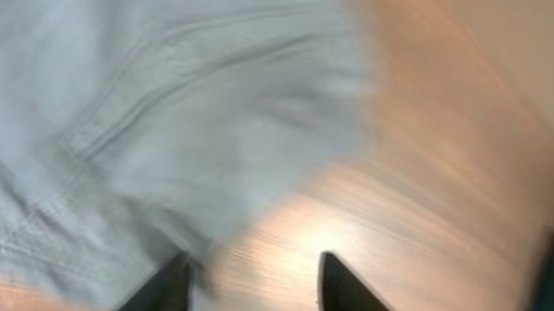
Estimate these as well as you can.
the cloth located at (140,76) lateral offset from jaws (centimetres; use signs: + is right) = -5.3
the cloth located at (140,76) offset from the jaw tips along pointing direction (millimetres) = 89
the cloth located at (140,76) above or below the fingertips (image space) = above
